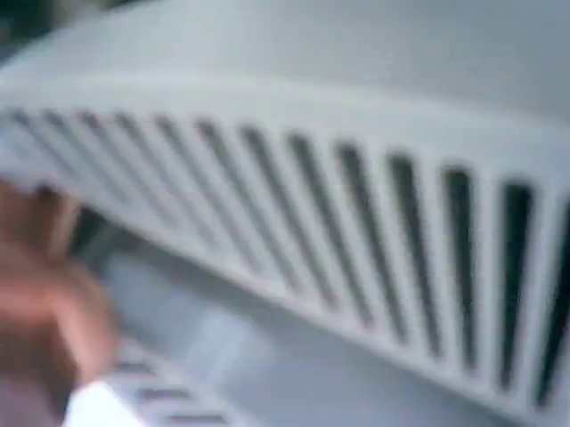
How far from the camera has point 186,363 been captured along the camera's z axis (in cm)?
16.0

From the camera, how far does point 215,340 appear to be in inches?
6.49

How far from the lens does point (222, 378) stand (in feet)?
0.527

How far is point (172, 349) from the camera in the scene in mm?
161

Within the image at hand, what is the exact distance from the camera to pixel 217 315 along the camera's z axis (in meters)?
0.169
